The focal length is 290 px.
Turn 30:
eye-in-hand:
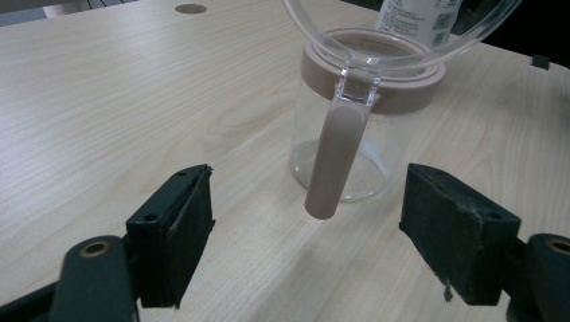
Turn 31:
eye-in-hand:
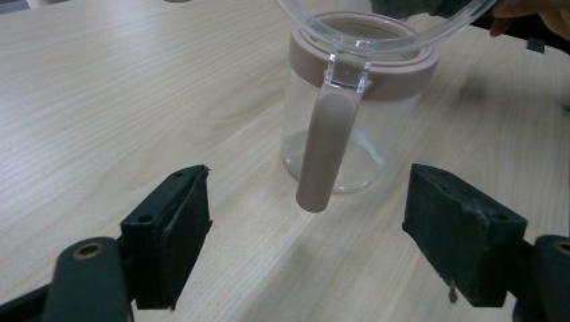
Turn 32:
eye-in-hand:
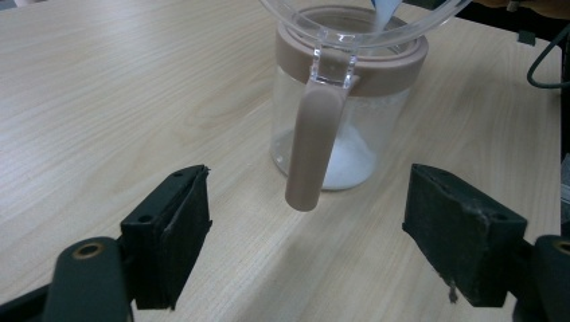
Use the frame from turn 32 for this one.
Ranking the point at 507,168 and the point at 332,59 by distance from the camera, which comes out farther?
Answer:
point at 507,168
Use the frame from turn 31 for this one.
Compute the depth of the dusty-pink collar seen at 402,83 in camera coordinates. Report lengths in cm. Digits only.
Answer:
13.8
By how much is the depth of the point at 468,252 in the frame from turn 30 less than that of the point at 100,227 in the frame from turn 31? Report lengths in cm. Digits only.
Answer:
9.7
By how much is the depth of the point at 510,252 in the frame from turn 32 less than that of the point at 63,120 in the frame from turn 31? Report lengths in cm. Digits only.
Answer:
16.3
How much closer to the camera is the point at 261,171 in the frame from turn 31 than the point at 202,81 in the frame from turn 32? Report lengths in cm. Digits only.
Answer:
7.0
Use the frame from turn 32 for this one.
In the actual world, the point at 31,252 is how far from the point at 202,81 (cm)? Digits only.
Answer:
18.5
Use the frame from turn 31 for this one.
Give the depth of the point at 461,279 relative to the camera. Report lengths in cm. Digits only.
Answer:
7.3
